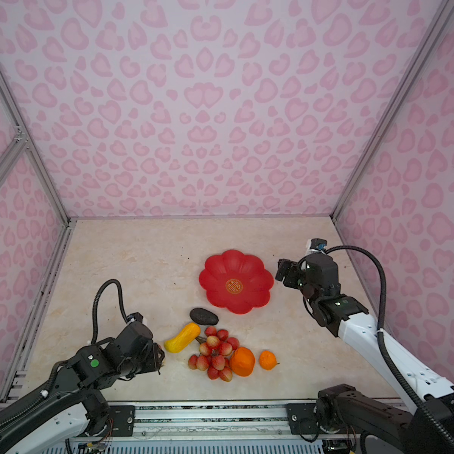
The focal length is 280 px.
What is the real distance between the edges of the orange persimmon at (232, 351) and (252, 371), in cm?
7.4
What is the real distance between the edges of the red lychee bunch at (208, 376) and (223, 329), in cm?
14.3
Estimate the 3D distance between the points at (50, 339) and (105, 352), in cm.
40.5
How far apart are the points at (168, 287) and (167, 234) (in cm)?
25.6
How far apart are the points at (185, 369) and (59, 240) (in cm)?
77.0
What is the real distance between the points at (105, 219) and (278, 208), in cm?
76.1
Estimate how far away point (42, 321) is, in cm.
95.1
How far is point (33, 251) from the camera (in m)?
1.047
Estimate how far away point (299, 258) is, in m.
1.098
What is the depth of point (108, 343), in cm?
60.0
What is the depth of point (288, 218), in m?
1.238
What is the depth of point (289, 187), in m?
1.159
